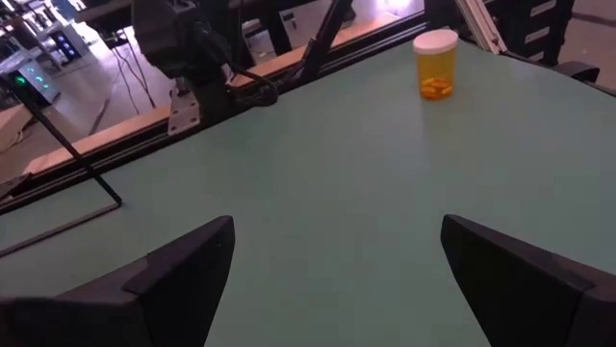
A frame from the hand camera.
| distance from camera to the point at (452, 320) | 19.7 cm. |
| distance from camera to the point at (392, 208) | 27.1 cm. |
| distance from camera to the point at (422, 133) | 32.8 cm. |
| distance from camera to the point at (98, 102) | 314.8 cm. |
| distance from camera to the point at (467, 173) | 27.5 cm. |
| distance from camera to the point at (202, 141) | 44.4 cm. |
